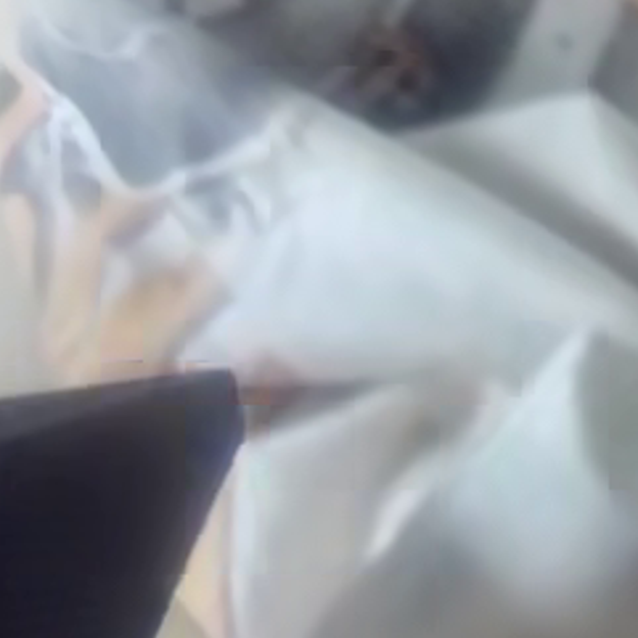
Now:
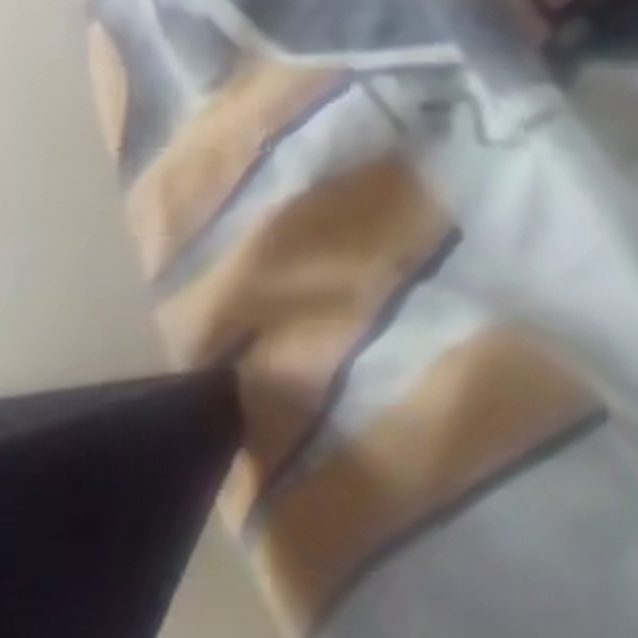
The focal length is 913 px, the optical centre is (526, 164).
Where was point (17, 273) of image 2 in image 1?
hidden
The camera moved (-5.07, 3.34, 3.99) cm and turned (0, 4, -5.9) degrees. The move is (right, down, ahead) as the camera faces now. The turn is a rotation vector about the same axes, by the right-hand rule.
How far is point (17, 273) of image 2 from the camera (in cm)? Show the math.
Match in image 1: hidden, so can't triangulate
Estimated depth ≈ 17.4 cm
